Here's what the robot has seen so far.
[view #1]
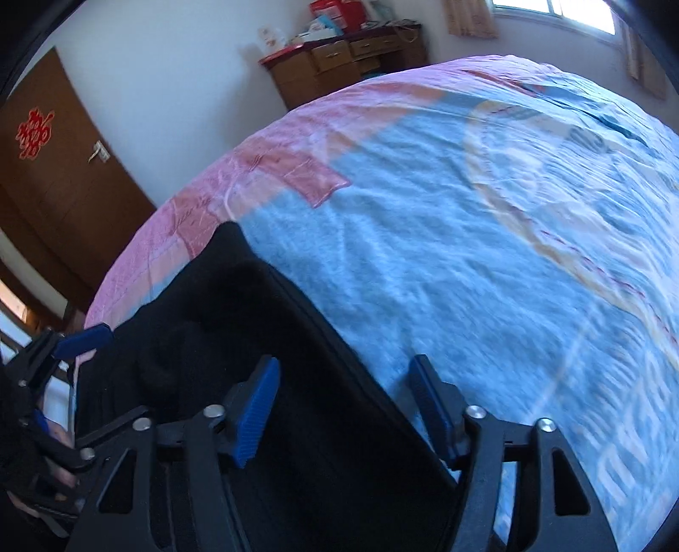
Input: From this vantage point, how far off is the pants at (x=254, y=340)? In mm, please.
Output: approximately 138 mm
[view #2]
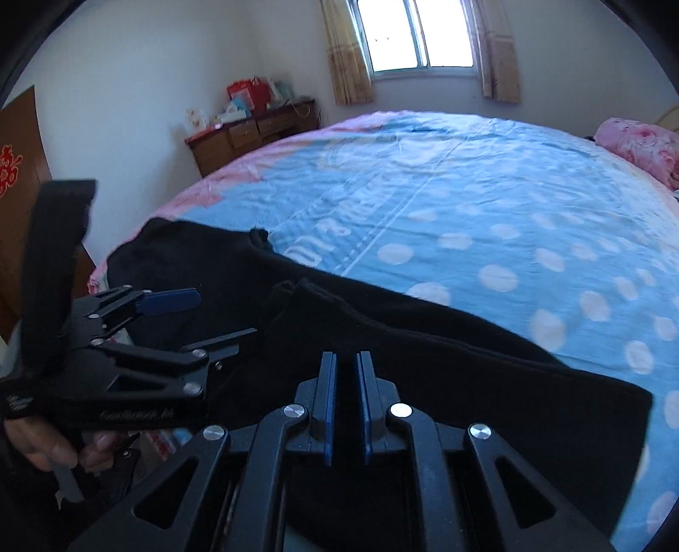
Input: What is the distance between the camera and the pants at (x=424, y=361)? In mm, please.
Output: approximately 122 mm
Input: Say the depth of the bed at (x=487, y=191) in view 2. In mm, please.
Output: approximately 287 mm
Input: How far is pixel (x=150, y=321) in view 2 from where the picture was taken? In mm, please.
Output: approximately 200 mm
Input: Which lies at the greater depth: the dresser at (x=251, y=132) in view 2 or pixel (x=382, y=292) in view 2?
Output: the dresser at (x=251, y=132) in view 2
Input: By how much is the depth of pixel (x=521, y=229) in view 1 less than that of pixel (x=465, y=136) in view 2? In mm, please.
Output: 410 mm
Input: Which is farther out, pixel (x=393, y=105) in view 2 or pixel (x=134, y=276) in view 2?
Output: pixel (x=393, y=105) in view 2
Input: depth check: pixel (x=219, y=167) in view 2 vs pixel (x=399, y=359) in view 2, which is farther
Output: pixel (x=219, y=167) in view 2
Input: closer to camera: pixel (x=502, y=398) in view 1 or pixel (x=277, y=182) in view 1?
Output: pixel (x=502, y=398) in view 1
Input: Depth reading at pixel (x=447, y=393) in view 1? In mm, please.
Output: approximately 84 mm
